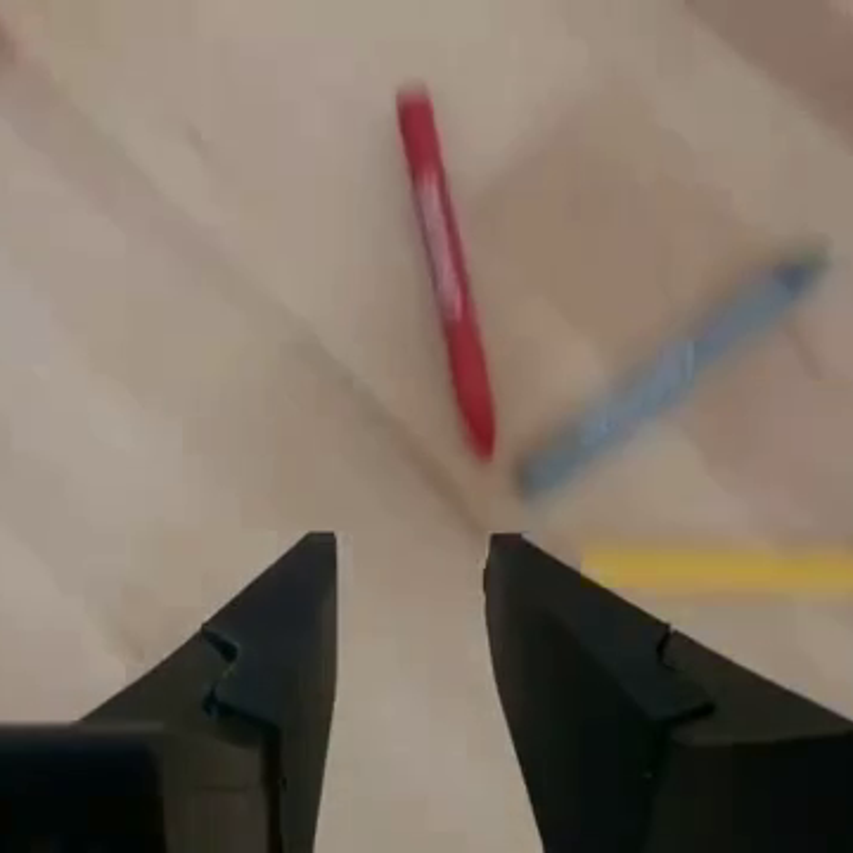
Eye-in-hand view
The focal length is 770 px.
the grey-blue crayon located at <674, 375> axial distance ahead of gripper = 3.1 in
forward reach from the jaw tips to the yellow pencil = 2.5 in
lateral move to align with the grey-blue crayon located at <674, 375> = 2.6 in right
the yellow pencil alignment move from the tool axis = 4.3 in right, 1.6 in down
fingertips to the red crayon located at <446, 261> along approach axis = 3.4 in
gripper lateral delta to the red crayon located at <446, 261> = 0.5 in right
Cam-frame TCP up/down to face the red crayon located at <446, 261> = Up
